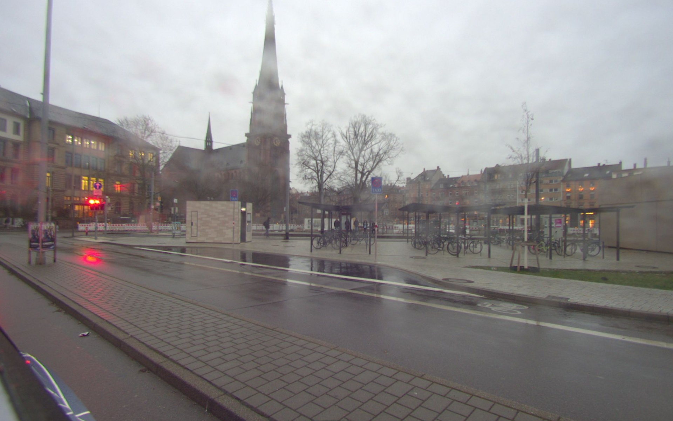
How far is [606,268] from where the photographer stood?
13936 mm

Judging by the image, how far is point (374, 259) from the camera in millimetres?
15485

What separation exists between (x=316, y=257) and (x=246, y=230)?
35.8 ft

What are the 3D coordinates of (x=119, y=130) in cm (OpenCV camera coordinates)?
(-3974, -1438, 6558)

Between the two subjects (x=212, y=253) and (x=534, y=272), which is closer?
(x=534, y=272)

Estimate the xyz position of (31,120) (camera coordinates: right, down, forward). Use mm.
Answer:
(-54590, -15692, 63689)

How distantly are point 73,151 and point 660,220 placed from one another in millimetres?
88509

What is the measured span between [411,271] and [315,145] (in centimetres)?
6141

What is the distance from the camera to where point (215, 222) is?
23.4 metres

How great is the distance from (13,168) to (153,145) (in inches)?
950

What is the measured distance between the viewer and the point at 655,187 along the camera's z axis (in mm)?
20177

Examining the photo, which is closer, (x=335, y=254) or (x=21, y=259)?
(x=21, y=259)

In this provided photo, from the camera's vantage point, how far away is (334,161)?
67305 mm

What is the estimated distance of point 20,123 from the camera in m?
63.1

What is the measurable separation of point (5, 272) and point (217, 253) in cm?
1328

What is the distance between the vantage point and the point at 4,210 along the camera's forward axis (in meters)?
58.3

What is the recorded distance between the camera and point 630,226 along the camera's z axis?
2209 centimetres

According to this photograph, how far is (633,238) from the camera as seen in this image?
21.8 metres

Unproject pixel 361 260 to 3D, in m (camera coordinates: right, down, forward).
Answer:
(1.26, 2.04, 14.42)

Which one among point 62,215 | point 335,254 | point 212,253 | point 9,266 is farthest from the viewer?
point 62,215

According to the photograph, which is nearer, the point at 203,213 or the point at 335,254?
the point at 335,254

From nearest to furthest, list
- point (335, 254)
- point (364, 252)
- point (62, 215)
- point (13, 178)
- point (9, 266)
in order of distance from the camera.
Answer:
point (9, 266) → point (335, 254) → point (364, 252) → point (62, 215) → point (13, 178)

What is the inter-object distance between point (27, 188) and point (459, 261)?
231 feet
